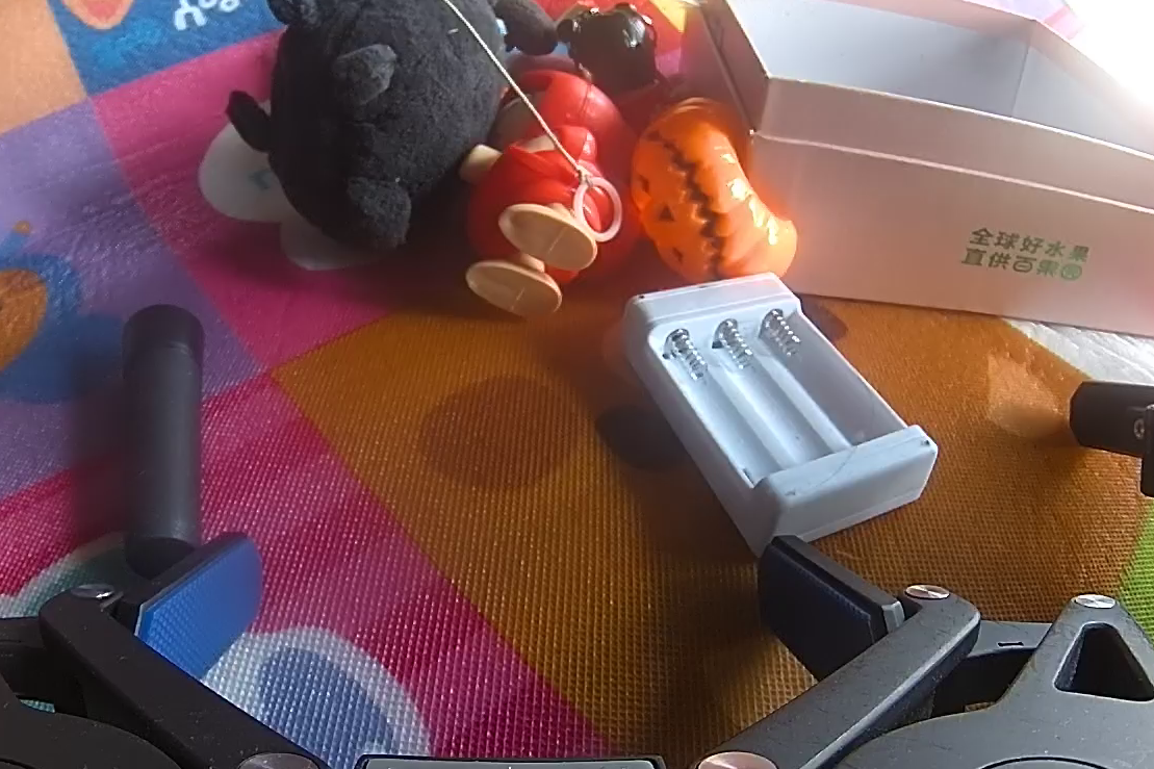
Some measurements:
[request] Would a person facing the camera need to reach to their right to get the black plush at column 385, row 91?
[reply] Yes
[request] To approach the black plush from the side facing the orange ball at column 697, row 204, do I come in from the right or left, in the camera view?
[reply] Right
